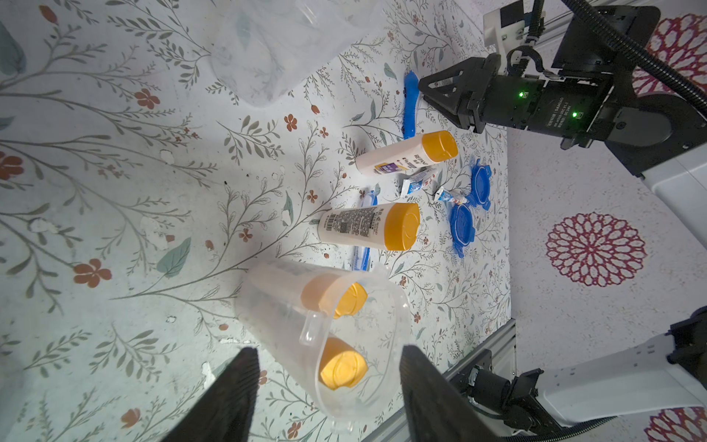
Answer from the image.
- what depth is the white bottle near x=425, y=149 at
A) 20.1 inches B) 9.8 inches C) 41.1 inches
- B
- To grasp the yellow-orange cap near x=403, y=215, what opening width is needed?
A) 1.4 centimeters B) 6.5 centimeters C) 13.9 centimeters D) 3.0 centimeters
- D
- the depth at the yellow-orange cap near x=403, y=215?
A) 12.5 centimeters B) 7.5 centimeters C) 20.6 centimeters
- C
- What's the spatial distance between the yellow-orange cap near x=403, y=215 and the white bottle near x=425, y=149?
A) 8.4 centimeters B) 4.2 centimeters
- A
